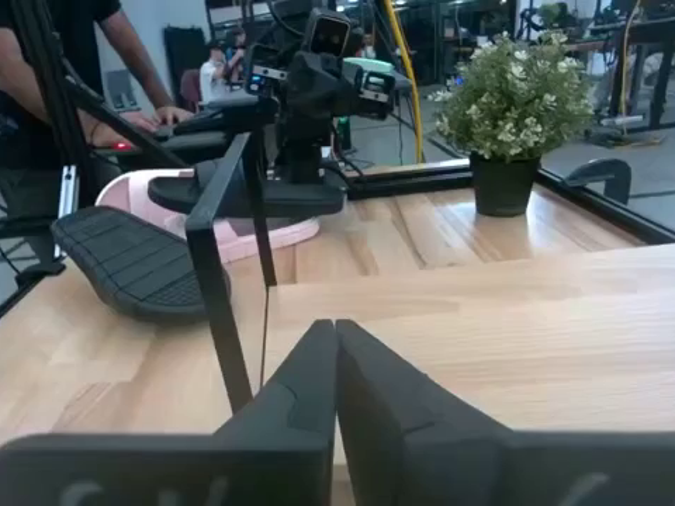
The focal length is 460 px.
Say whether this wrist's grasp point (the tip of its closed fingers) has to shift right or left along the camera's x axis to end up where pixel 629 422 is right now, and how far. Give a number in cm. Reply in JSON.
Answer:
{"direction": "right", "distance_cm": 14.9}

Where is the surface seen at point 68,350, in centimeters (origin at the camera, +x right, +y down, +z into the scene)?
(-25.8, 9.4, 41.1)

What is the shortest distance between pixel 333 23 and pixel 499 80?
0.208 m

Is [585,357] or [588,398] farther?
[585,357]

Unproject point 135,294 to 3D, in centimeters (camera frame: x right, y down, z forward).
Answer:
(-19.0, 3.9, 41.0)

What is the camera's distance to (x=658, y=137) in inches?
168.23

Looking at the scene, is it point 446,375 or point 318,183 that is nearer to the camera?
point 446,375

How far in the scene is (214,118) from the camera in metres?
1.159

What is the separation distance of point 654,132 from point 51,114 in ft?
16.788

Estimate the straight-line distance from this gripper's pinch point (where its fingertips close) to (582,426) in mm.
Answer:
197

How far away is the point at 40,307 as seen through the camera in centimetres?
49.4

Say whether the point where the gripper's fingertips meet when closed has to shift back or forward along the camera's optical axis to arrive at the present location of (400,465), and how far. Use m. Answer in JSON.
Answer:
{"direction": "back", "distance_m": 0.047}

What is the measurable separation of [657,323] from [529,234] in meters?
0.271

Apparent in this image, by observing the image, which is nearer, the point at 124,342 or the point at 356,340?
the point at 356,340

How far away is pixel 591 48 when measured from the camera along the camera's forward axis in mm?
4681

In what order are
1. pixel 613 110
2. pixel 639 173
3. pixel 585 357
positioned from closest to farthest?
pixel 585 357, pixel 639 173, pixel 613 110

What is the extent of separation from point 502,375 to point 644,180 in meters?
3.669

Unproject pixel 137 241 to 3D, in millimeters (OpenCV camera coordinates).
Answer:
(-218, -13, 475)

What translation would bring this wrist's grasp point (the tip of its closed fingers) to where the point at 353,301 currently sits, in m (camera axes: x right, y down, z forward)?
(0.012, 0.020, 0.263)

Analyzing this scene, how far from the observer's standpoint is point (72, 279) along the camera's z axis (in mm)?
559

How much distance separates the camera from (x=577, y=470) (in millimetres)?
37

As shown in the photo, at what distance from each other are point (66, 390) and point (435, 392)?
0.390 metres

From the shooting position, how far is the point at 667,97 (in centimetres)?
482.5

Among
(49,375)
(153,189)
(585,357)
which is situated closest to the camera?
(585,357)

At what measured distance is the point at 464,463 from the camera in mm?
46

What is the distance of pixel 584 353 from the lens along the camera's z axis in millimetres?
297

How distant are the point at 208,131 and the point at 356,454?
1181mm
